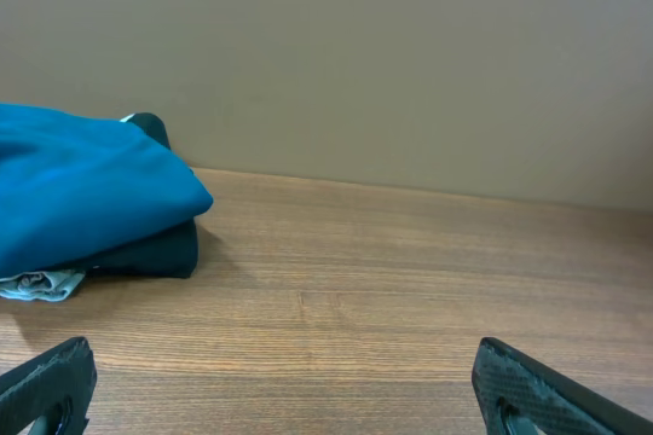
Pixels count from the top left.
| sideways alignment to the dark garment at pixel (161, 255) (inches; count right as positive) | -4 |
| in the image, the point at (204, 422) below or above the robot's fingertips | below |
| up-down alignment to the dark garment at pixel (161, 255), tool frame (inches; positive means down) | 4 |
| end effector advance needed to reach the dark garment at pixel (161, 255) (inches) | 9 |
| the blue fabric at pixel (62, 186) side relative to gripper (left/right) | left |
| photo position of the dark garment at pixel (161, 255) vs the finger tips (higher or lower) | higher |
